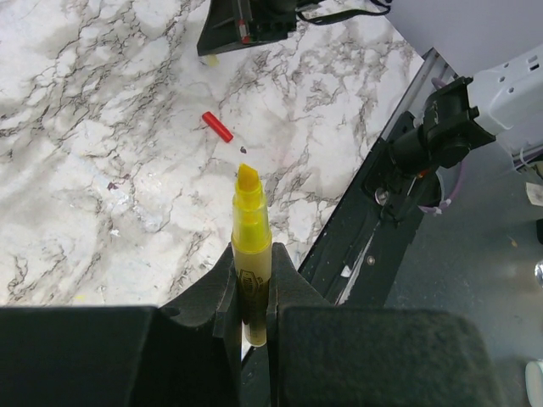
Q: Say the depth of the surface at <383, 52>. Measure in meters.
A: approximately 0.60 m
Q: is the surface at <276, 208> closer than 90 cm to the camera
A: yep
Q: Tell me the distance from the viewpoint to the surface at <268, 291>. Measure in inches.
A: approximately 4 in
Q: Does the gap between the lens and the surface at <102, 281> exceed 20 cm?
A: yep
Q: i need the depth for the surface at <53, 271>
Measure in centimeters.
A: approximately 28 cm
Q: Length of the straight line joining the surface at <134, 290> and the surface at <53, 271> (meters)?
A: approximately 0.07 m
